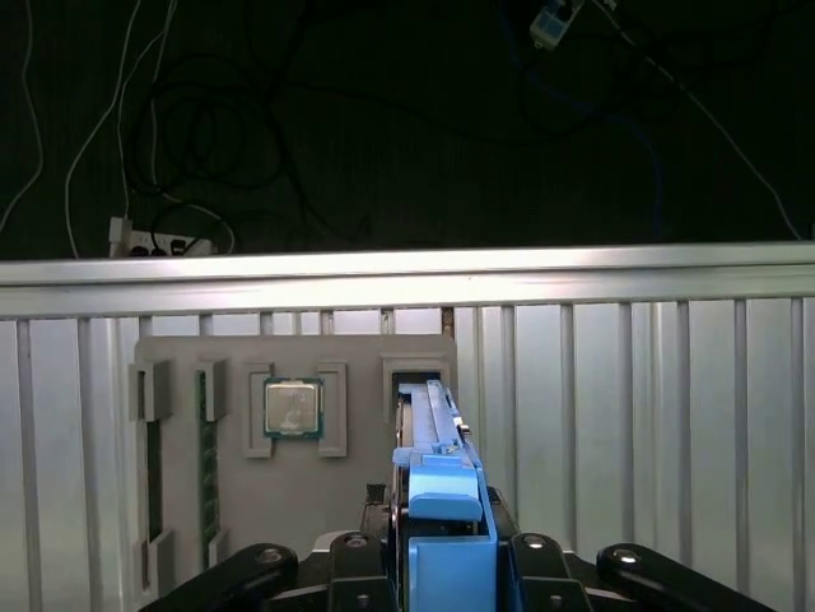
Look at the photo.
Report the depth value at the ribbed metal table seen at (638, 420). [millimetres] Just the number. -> 341
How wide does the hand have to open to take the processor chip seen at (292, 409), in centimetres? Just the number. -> 3.4
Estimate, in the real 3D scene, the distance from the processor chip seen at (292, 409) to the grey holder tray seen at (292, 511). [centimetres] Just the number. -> 7.0
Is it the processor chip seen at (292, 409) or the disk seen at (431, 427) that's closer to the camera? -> disk
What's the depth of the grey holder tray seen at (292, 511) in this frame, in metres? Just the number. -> 0.326
